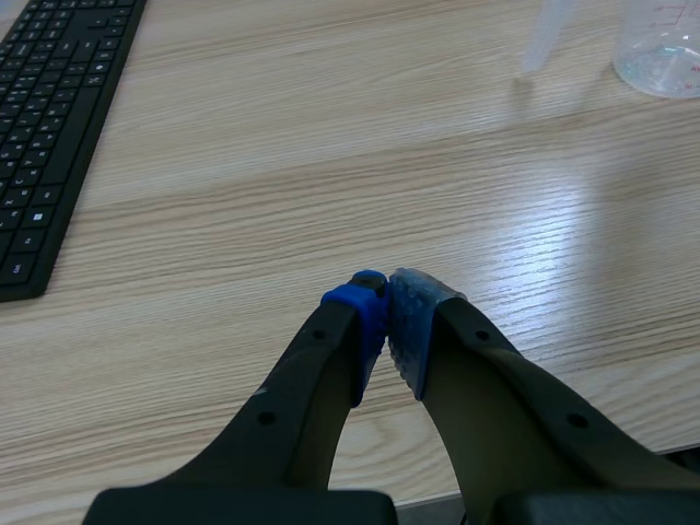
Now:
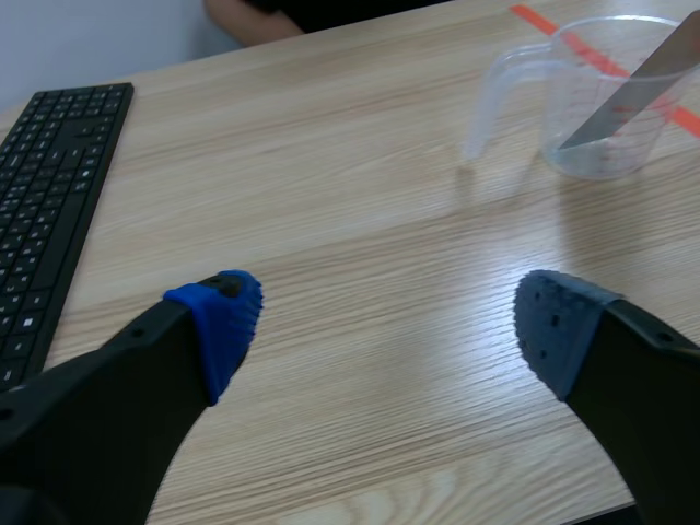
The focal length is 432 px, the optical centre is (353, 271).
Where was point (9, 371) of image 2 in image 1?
[18, 265]
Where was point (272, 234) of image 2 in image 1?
[303, 141]
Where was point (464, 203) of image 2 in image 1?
[520, 118]
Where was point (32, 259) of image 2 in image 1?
[42, 153]
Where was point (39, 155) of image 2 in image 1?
[49, 45]
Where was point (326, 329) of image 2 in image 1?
[360, 242]
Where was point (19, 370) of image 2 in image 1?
[29, 264]
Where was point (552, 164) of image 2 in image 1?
[626, 80]
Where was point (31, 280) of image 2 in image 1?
[41, 174]
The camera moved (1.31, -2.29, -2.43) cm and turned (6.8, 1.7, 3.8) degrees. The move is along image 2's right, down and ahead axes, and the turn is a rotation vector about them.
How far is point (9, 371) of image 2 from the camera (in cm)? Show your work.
Same point in image 1: (18, 265)
Lens distortion: small
Without the rotation = (18, 265) rotated by (-6.8, -1.7, -3.8) degrees = (-4, 340)
Parallax in y = 340 − 371 = -31 px
Pixels from centre = 340 − 271 = 69 px
Depth = (focal length × move down − pixels from centre × move ahead) ÷ parallax = (432 × (-2.29) − 69 × (-2.43)) ÷ (-31) = (-989.28 − (-167.67)) ÷ (-31) = -821.61 ÷ (-31) = 26.5 cm
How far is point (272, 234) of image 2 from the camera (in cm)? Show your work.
Same point in image 1: (303, 141)
Lens distortion: small
Without the rotation = (303, 141) rotated by (-6.8, -1.7, -3.8) degrees = (285, 199)
Parallax in y = 199 − 234 = -35 px
Pixels from centre = 199 − 271 = -72 px
Depth = (focal length × move down − pixels from centre × move ahead) ÷ parallax = (432 × (-2.29) − (-72) × (-2.43)) ÷ (-35) = (-989.28 − 174.96) ÷ (-35) = -1164.24 ÷ (-35) = 33.3 cm
